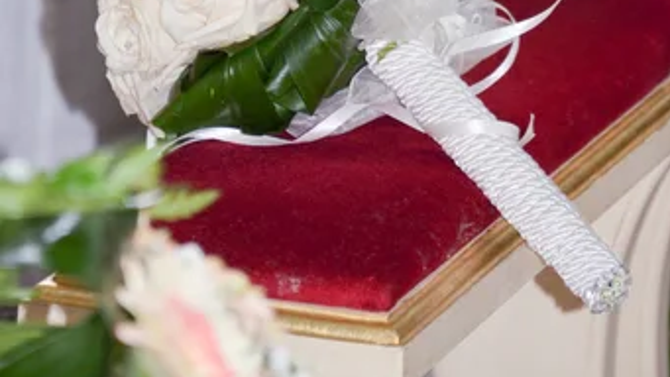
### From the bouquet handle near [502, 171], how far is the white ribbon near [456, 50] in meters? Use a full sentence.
Between the bouquet handle near [502, 171] and the white ribbon near [456, 50], the distance is 0.12 metres.

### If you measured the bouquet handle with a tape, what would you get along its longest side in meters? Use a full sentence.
In the real world, the longest dimension of the bouquet handle is about 0.17 metres.

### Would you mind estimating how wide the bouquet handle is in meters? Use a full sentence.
A gripper closing on the bouquet handle needs an opening of about 0.03 metres.

